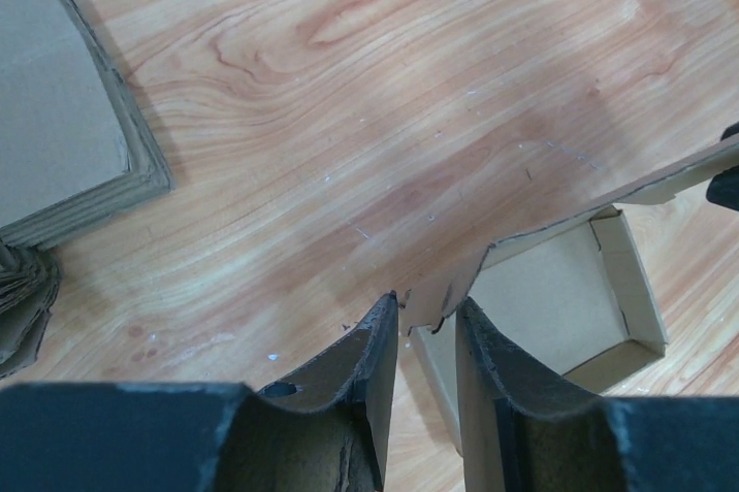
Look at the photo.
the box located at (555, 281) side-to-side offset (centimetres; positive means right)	7
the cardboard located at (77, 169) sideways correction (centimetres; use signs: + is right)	-12
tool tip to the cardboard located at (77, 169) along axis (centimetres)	4
